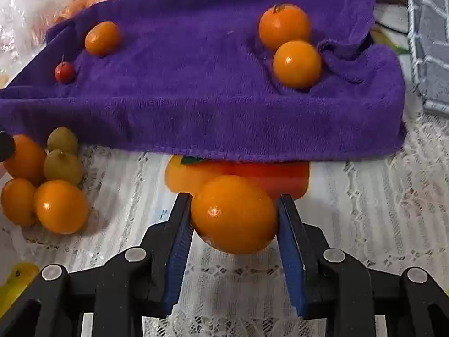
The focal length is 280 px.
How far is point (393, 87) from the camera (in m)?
0.134
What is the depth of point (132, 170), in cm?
17.0
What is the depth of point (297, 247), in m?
0.082
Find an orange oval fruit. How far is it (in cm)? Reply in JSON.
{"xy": [232, 214], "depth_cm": 9.9}
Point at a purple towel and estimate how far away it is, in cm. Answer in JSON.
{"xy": [189, 84], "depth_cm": 21.6}
